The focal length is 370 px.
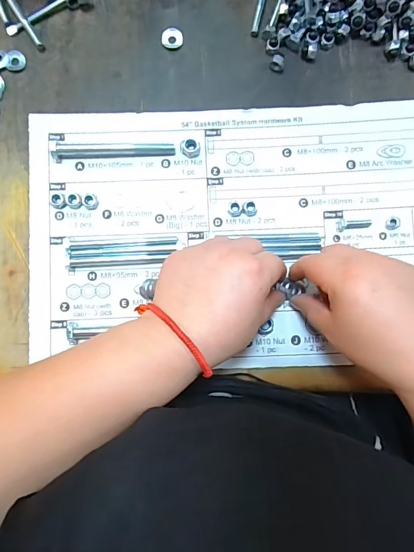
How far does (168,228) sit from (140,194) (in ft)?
0.135

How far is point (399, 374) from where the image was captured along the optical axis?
24.2 cm

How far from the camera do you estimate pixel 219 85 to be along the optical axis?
1.166 feet

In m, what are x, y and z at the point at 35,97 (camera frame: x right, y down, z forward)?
(-0.166, -0.172, 0.357)

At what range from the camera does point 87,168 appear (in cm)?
34.6

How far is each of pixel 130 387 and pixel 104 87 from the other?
28.4cm

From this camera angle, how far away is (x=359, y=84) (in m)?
0.360

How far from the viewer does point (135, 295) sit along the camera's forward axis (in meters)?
0.337

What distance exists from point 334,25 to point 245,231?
8.51 inches

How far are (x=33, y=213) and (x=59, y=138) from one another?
7.4 cm

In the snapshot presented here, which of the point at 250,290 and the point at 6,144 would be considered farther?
the point at 6,144

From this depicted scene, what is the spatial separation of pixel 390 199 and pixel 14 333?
364 mm

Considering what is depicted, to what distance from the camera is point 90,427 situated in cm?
22.4

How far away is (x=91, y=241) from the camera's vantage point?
0.336 metres

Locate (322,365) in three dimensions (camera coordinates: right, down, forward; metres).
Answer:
(0.104, 0.080, 0.333)

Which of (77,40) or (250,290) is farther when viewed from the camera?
(77,40)

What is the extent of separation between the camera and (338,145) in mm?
347

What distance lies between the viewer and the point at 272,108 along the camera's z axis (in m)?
0.351

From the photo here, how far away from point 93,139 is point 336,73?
0.242 metres

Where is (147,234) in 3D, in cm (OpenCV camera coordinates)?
(-5.5, -3.8, 34.3)
